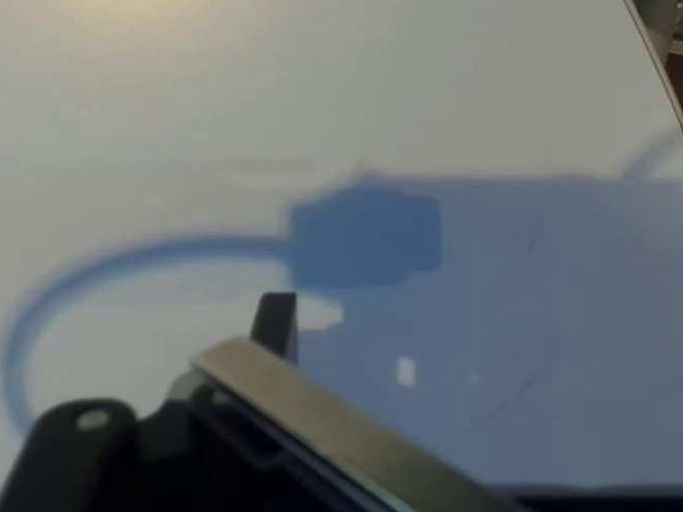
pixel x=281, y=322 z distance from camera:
14.0 cm
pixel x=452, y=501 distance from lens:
8.3 cm
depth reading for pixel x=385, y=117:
21.8 cm
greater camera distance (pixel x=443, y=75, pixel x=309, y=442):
Pixel x=443, y=75
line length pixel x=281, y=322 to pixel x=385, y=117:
9.7 cm
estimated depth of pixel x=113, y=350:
23.7 cm
